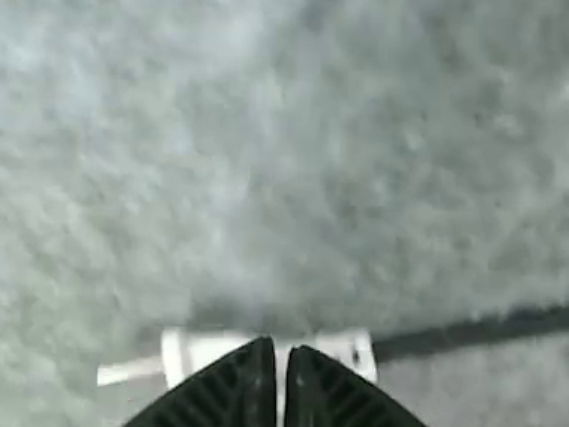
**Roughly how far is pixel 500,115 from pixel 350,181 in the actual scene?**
About 2.7 cm apart.

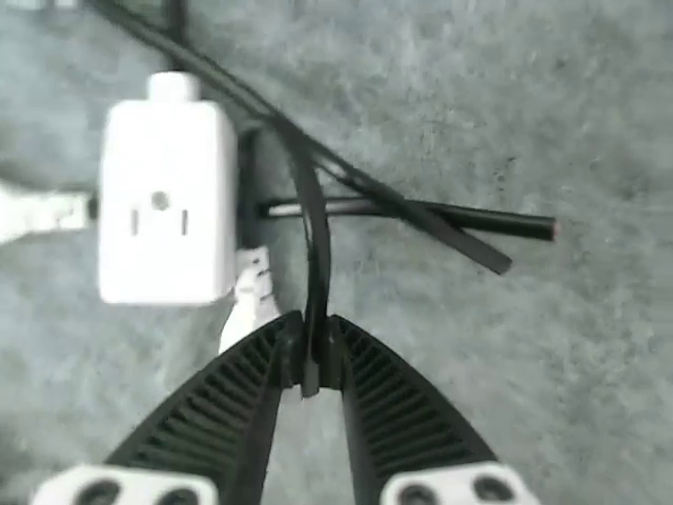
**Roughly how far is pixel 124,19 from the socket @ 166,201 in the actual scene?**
About 5.2 cm apart.

